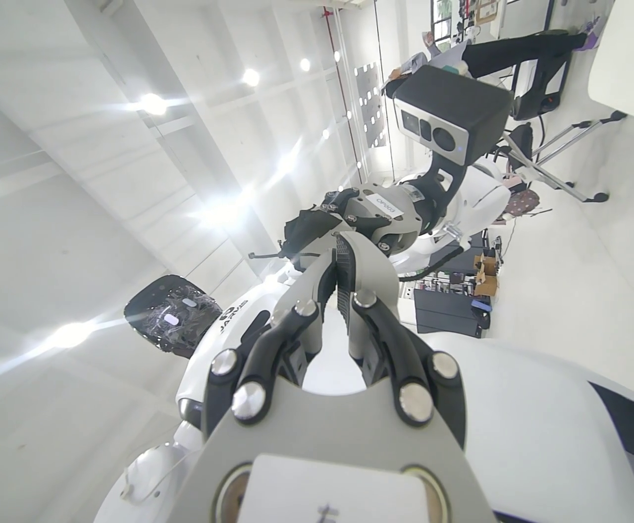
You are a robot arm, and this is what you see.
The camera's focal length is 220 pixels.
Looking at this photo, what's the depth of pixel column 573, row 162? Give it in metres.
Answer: 1.696 metres from the camera.
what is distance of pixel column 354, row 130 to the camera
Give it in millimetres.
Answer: About 6693 millimetres.
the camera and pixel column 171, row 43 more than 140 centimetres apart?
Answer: Yes
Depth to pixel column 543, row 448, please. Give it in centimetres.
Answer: The depth is 23.3 centimetres.
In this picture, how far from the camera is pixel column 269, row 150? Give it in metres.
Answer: About 4.364 metres from the camera.
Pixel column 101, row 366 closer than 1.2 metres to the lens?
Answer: No
